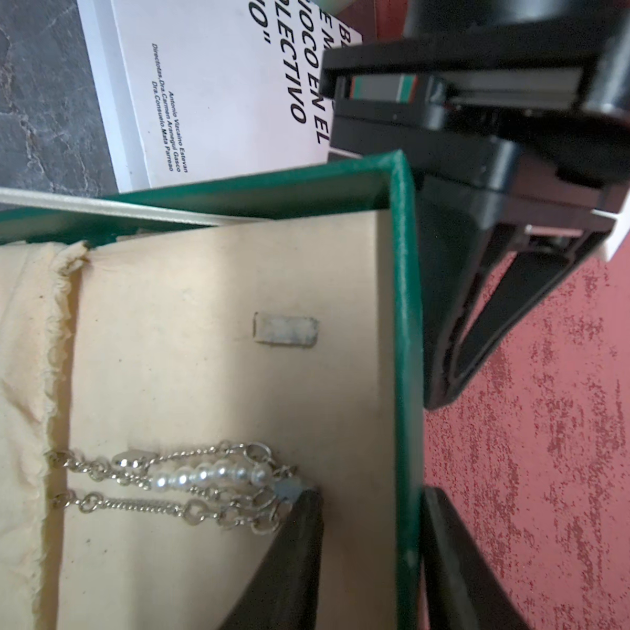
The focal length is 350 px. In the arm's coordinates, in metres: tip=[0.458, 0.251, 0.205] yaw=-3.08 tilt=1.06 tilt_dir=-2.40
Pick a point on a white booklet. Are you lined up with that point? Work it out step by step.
White booklet: at (207, 71)
Going straight down, the gripper lands at: (369, 509)
Error right in the picture: about 0.019 m (measured parallel to the ground, though from here the point appears left of the landing spot)
Error up in the picture: about 0.195 m
Picture right, in the arm's axes = (cos(yaw), sin(yaw)) = (cos(-3.08), sin(-3.08)) = (-0.998, -0.062)
Picture up, in the arm's axes = (-sin(yaw), cos(yaw)) = (0.062, -0.998)
Move = error right * picture right + error up * picture up = 0.019 * (-0.998, -0.062) + 0.195 * (0.062, -0.998) = (-0.007, -0.196) m
New position = tip + move = (0.458, 0.251) + (-0.007, -0.196) = (0.451, 0.055) m
Length of the move = sqrt((-0.007)^2 + (-0.196)^2) = 0.196 m
Lined up (within 0.02 m)? 0.196 >= 0.02, so no
